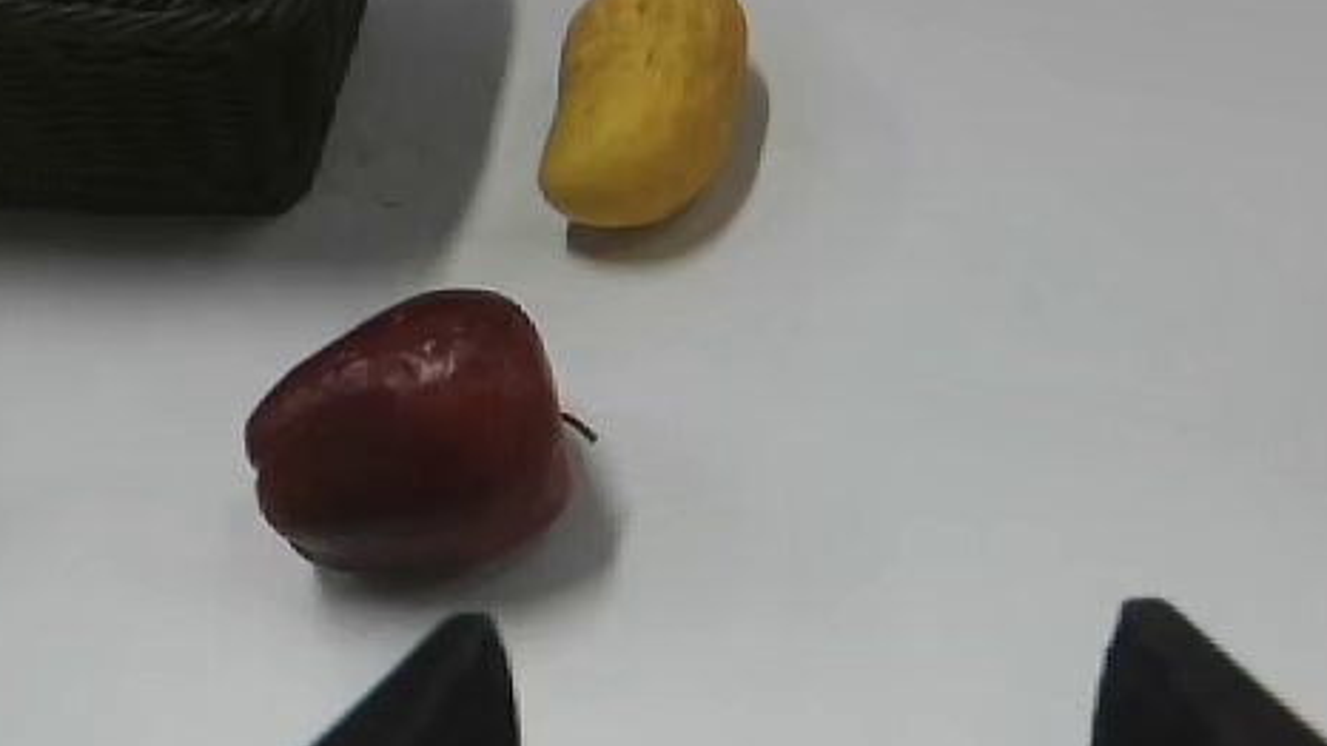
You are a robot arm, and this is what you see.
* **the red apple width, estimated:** 8 centimetres
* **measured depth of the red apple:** 34 centimetres
